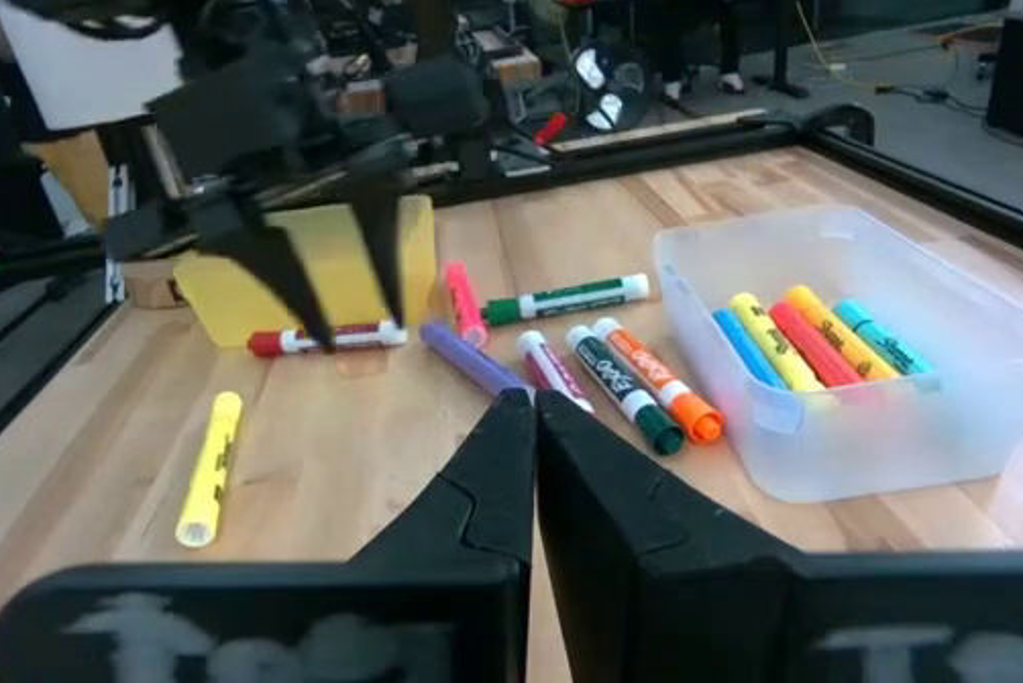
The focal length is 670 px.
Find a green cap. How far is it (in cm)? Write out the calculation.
Position in the image: (661, 431)
Opposite edges: (639, 410), (678, 449)
Size in the image = sqrt((678 - 639)^2 + (449 - 410)^2) = 55 px
Actual size: about 2.7 cm
Depth = focal length * actual size / size in the image = 670 * 2.7 / 55 = 32.9 cm
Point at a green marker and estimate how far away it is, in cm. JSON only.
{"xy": [626, 288], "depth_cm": 47.7}
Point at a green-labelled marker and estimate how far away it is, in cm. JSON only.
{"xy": [612, 376], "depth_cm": 37.5}
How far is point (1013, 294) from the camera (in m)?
0.41
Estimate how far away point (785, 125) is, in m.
0.76
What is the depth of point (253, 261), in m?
0.30
